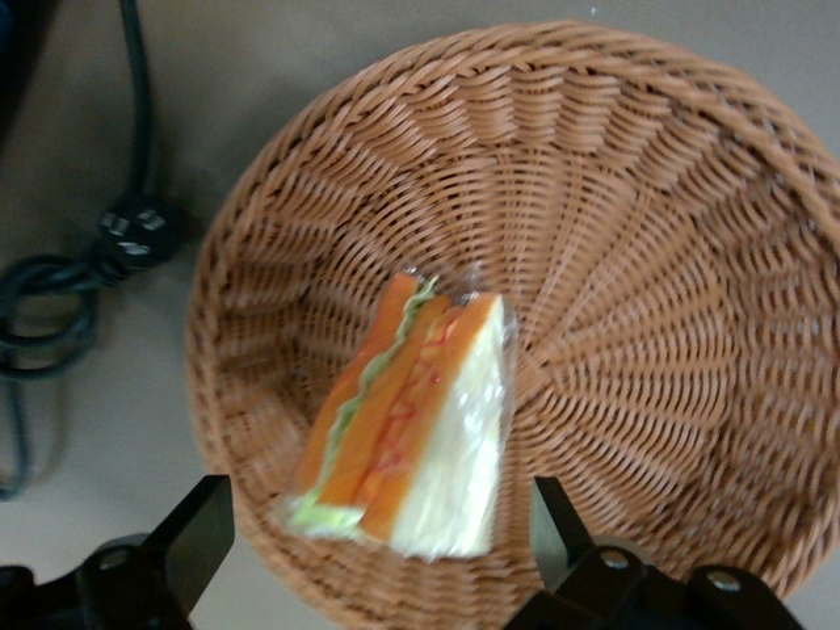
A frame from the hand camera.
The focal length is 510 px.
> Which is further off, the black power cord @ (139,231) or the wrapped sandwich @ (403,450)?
Depth comparison of the black power cord @ (139,231) and the wrapped sandwich @ (403,450): the farther is the black power cord.
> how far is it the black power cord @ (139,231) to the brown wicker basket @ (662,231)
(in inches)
A string stretched from the black power cord @ (139,231) to the brown wicker basket @ (662,231) would measure 9.6 inches.
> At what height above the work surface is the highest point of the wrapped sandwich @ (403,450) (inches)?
The top of the wrapped sandwich @ (403,450) is 5.2 inches above the work surface.
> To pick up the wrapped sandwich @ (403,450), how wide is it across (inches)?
Edge to edge, the wrapped sandwich @ (403,450) spans 2.8 inches.
